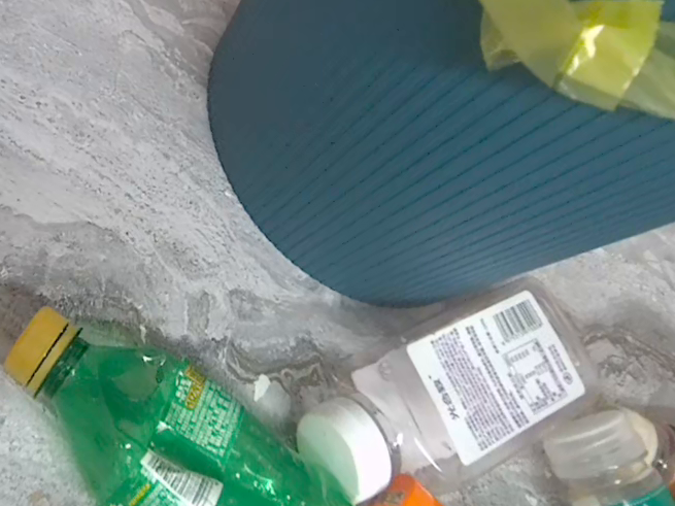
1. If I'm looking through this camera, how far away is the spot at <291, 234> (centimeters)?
35.8 centimetres
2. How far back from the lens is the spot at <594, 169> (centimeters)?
26.1 centimetres
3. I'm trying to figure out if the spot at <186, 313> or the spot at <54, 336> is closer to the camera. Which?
The spot at <54, 336>
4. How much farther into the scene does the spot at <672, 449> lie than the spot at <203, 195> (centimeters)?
7.2 centimetres
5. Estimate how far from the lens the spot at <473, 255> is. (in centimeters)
32.9 centimetres
